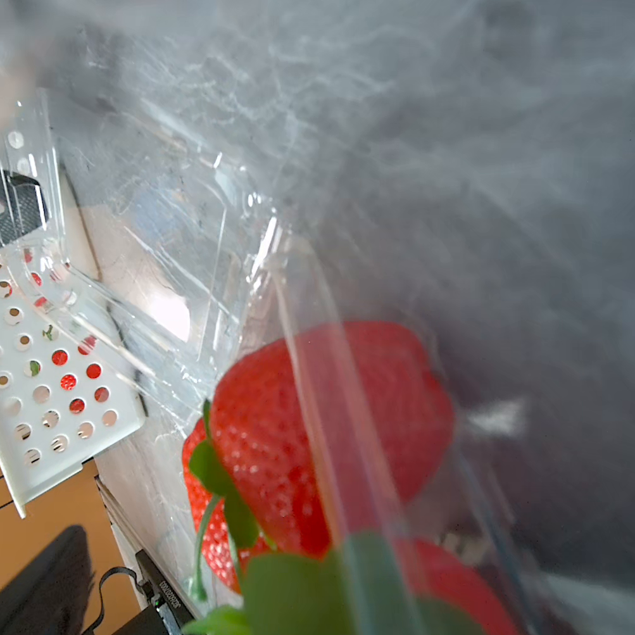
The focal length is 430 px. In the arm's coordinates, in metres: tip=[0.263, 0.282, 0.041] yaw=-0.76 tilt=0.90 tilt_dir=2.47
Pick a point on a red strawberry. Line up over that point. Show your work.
Red strawberry: pixel (259, 437)
Where the gripper would land: (368, 468)
Error right in the image ≈ -0.001 m
Error up in the image ≈ 0.033 m
Image right, in the arm's axes = (cos(yaw), sin(yaw)) = (cos(-0.76), sin(-0.76)) = (0.725, -0.689)
Image up, in the arm's axes = (-sin(yaw), cos(yaw)) = (0.689, 0.725)
Move = error right × image right + error up × image up = -0.001 × (0.725, -0.689) + 0.033 × (0.689, 0.725) = (0.022, 0.025) m
New position = tip + move = (0.263, 0.282) + (0.022, 0.025) = (0.285, 0.307) m
Distance to move = √(0.022² + 0.025²) = 0.033 m
Lined up before the move (within 0.02 m)? 0.033 ≥ 0.02, so no
